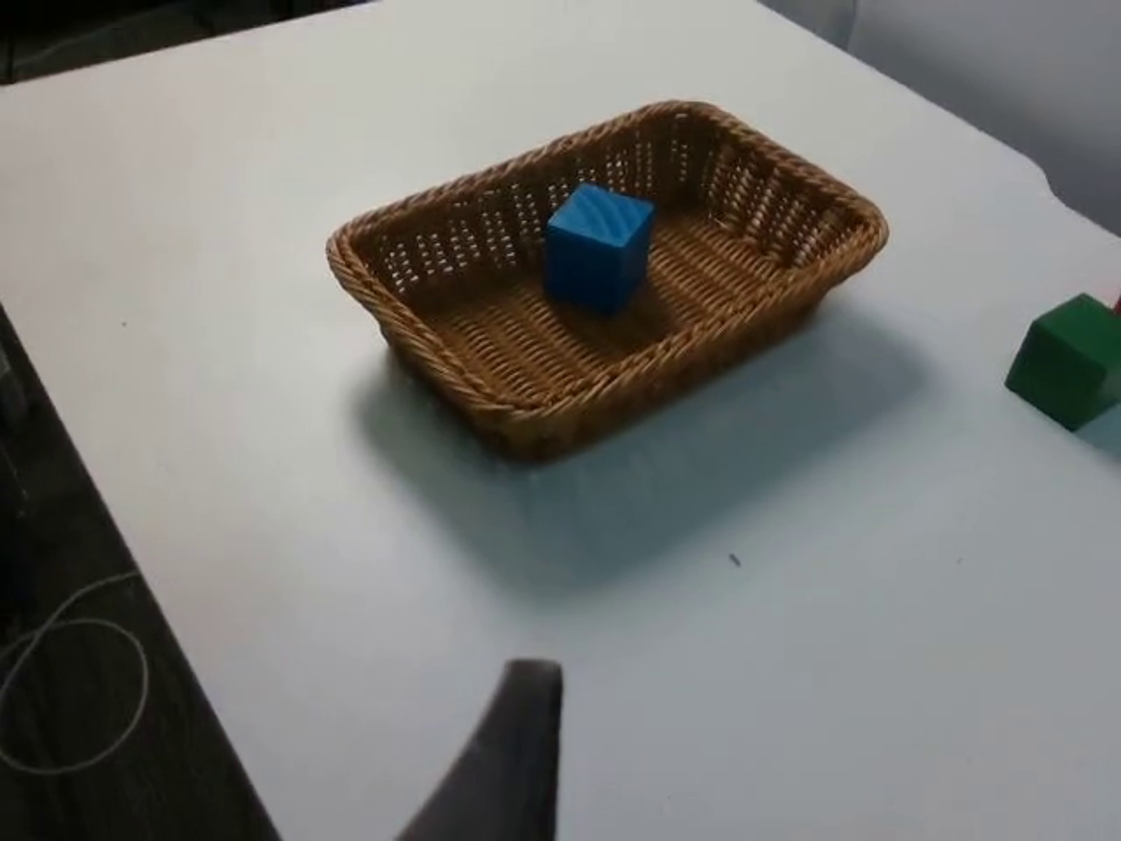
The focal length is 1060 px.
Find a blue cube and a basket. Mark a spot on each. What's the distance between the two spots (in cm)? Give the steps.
Blue cube: at (599, 247), depth ~ 62.1 cm
Basket: at (524, 412), depth ~ 51.3 cm
Gap in the image plane ~ 10.8 cm
Depth gap = 62.1 - 51.3 = 10.8 cm
Straight-line distance = sqrt(gap in the image plane**2 + depth gap**2) = sqrt(10.8**2 + 10.8**2) = 15.3 cm
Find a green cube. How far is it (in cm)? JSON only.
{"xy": [1069, 360], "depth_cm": 60.2}
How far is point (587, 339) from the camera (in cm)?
64.1
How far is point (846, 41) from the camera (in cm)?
101.7
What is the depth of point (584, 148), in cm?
68.7
